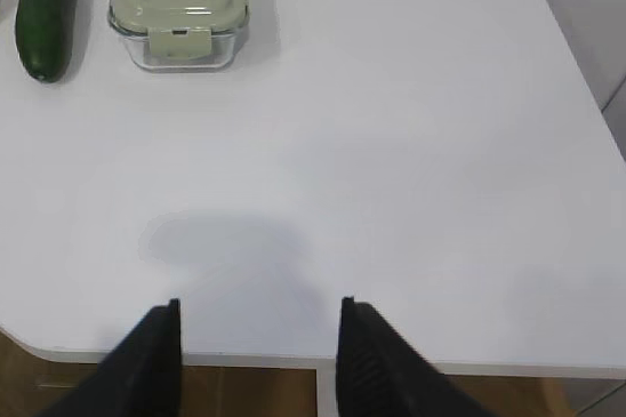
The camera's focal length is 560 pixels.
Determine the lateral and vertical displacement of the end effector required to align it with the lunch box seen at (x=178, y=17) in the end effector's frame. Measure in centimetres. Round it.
left by 5, up by 4
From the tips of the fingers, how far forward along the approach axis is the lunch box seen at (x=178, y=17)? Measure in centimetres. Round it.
34
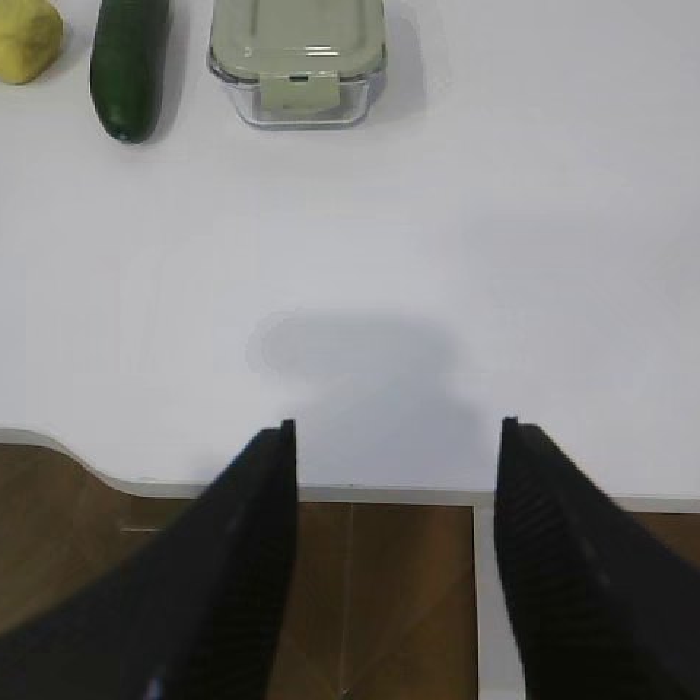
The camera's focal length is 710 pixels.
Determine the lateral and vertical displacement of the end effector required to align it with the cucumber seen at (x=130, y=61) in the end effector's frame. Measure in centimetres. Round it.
left by 16, up by 4
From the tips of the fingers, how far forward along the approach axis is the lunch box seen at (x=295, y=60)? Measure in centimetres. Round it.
34
